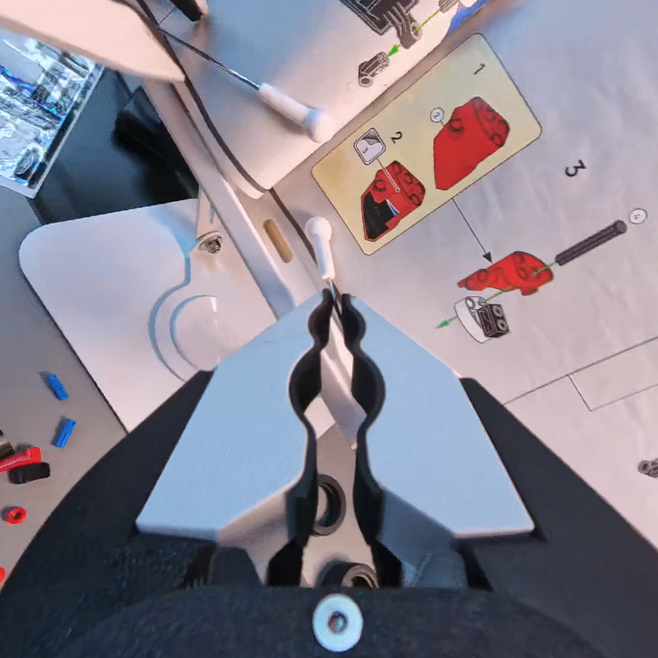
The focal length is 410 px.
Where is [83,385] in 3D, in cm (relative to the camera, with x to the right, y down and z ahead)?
(-14.9, 3.4, 25.4)

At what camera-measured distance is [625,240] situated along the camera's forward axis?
125mm

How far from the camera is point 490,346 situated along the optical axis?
146 millimetres

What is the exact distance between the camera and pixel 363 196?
150mm

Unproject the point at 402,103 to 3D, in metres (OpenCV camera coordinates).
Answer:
(0.025, -0.076, 0.139)

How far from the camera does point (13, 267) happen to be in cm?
25.7

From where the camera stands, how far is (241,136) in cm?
14.6

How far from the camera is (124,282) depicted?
291 millimetres

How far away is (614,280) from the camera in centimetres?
12.9

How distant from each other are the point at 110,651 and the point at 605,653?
59 millimetres

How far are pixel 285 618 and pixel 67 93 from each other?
0.399 metres

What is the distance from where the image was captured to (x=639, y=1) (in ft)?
0.374

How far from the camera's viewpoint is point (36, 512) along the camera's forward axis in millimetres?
218

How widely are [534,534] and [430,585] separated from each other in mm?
19

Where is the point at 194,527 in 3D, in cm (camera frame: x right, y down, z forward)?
(-2.1, 3.1, 6.4)
